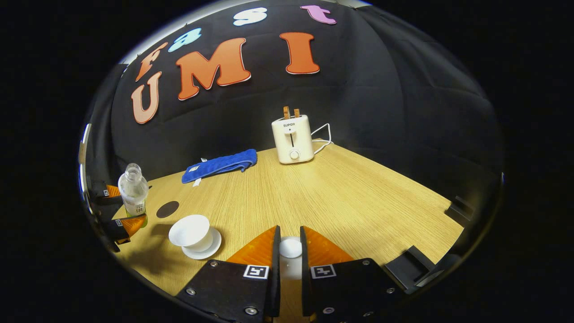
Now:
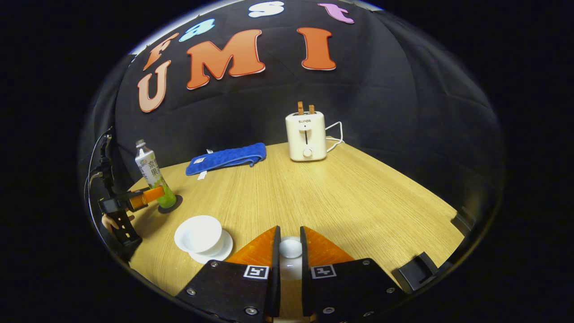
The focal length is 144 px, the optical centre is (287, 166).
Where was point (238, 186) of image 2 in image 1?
[229, 190]
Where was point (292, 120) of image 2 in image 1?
[278, 125]
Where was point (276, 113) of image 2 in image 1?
[264, 119]
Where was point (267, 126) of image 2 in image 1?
[257, 132]
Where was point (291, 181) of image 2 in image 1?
[278, 182]
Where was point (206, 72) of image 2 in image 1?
[196, 83]
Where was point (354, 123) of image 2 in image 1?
[341, 123]
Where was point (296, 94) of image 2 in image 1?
[282, 99]
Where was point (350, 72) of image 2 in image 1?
[335, 74]
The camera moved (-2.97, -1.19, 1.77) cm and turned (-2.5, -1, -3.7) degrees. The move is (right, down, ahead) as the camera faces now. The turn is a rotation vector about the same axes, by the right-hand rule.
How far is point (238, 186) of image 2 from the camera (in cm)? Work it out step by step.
Same point in image 1: (229, 190)
Lens distortion: too large to triangulate
Depth: about 38.5 cm
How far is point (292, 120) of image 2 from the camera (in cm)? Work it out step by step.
Same point in image 1: (278, 125)
Lens distortion: too large to triangulate
Depth: about 44.4 cm
